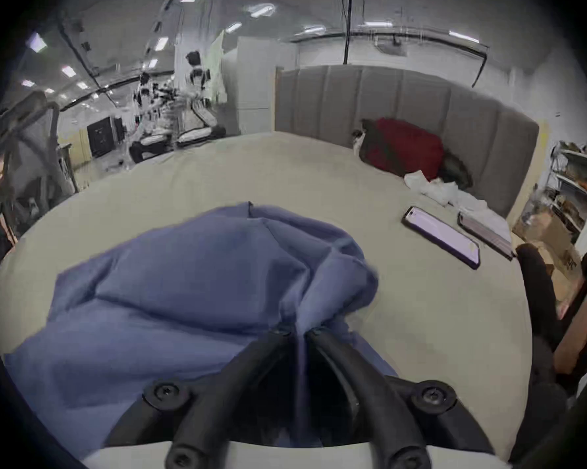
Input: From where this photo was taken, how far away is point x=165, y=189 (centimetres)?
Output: approximately 32.9 cm
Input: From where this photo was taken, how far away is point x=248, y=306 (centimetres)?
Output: approximately 11.6 cm
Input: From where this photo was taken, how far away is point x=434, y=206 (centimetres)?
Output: approximately 33.0 cm
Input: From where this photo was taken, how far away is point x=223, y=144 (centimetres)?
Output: approximately 65.1 cm
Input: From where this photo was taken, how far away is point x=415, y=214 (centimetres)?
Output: approximately 27.7 cm
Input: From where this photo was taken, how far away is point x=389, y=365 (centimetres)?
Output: approximately 10.9 cm
